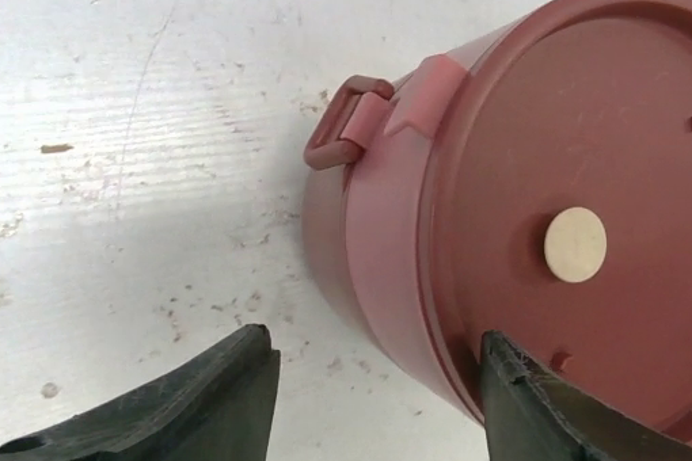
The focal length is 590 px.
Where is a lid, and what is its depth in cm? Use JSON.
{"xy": [619, 197], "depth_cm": 17.2}
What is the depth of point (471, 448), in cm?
35.6
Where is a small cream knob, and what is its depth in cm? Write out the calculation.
Pixel: (575, 233)
Edge pixels: (575, 208), (575, 282)
Span in the image = 282 − 208 = 74 px
True span ≈ 2.1 cm
Distance from the camera = focal length × true span ÷ span in the image = 590 × 2.1 ÷ 74 = 16.7 cm
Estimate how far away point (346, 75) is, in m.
0.302
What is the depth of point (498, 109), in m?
0.153
